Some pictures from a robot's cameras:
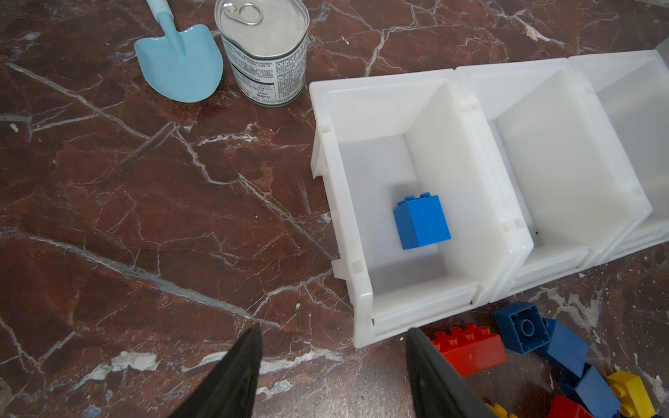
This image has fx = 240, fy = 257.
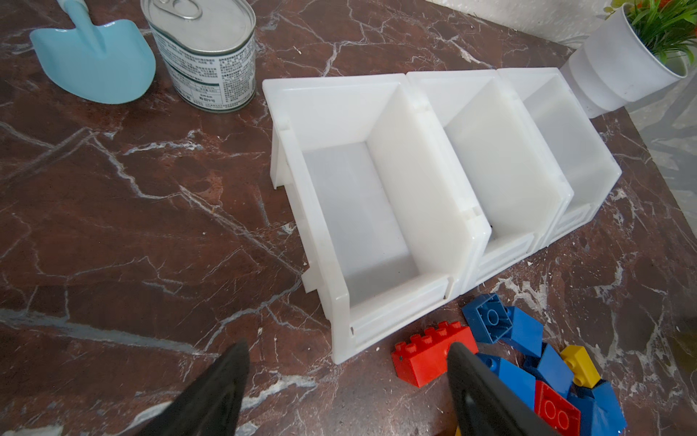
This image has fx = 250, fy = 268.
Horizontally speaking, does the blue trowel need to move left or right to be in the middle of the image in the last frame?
right
